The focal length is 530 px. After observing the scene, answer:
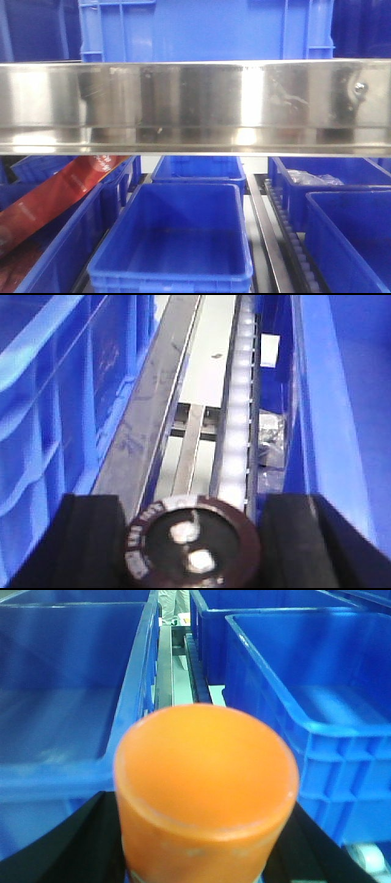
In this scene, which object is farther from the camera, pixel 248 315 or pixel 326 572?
pixel 248 315

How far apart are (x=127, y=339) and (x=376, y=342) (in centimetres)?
29.1

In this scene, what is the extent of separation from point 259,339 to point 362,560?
521mm

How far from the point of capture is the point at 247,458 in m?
0.463

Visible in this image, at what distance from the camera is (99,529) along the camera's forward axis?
0.101 metres

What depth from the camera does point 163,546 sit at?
0.335ft

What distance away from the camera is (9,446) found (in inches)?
9.93

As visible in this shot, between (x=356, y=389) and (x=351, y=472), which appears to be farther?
(x=356, y=389)

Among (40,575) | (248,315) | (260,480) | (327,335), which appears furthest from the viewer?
(248,315)

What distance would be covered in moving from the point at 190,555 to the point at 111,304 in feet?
1.066

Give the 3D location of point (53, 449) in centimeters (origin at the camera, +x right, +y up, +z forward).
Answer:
(-8.1, -0.4, 29.9)

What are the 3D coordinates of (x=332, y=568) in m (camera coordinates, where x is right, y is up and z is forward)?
(0.023, -0.022, 0.093)

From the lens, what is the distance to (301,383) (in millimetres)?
231

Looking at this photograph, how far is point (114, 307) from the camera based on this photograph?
0.408m

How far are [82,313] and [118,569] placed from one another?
0.827 ft

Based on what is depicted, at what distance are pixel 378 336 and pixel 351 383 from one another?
98 mm

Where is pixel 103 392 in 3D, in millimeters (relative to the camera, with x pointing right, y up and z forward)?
(-76, 40, 431)

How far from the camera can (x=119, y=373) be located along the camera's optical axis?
1.598ft

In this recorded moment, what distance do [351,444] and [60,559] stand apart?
5.39 inches

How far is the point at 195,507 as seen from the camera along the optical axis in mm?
110

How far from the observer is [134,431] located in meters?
0.445

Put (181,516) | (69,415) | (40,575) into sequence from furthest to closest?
(69,415) > (181,516) > (40,575)

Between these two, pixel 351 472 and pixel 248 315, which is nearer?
pixel 351 472
